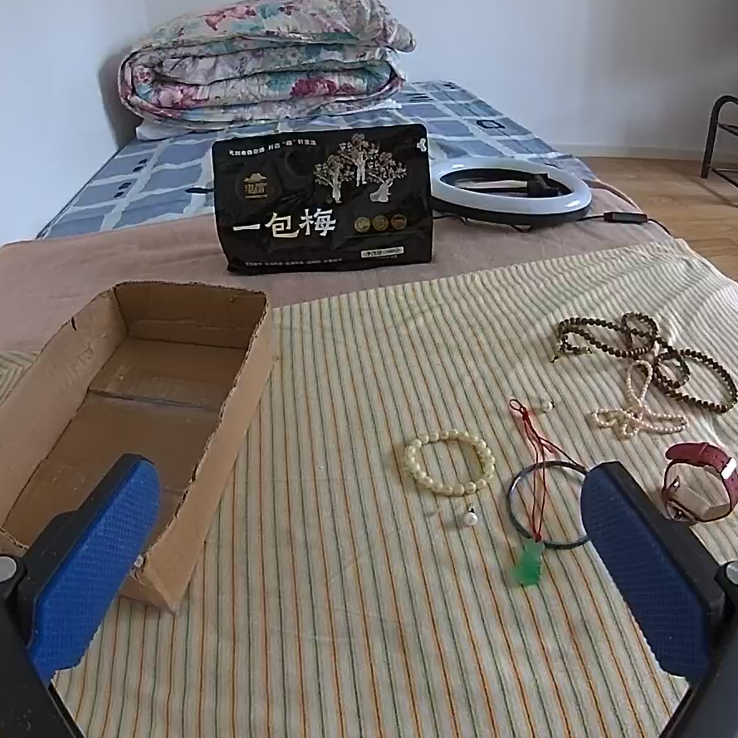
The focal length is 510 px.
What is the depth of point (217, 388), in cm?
40.3
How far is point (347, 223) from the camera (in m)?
0.55
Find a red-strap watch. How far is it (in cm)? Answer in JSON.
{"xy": [702, 496], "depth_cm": 29.5}
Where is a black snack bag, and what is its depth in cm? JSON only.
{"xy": [310, 199], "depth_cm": 54.2}
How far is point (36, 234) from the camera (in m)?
0.77
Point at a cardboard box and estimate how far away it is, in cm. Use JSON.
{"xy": [158, 372], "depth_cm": 41.9}
